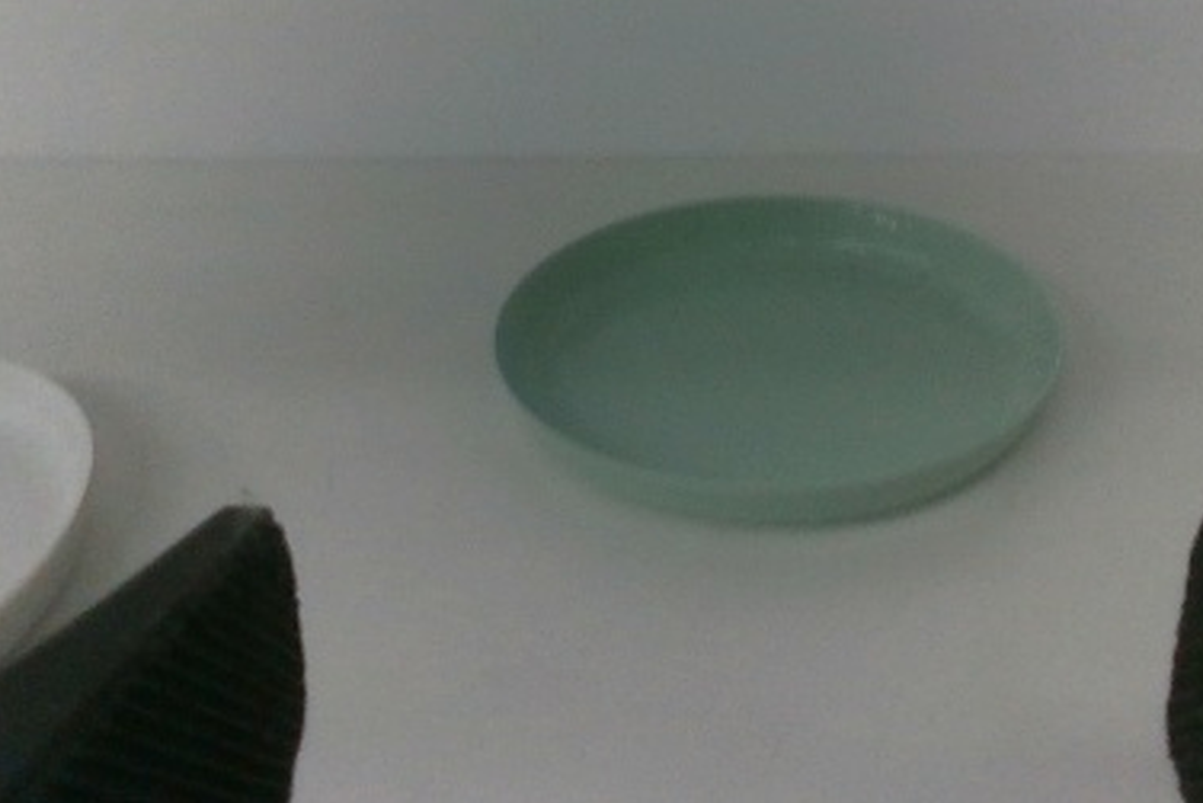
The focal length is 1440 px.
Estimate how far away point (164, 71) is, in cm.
65.1
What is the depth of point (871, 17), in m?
0.62
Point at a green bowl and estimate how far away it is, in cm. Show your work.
Location: (779, 356)
Endpoints: (497, 359), (1057, 359)
Size in the image = 1057 - 497 = 560 px
True size: about 18.3 cm
Depth = focal length * true size / size in the image = 1440 * 18.3 / 560 = 47.1 cm
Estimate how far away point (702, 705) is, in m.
0.35
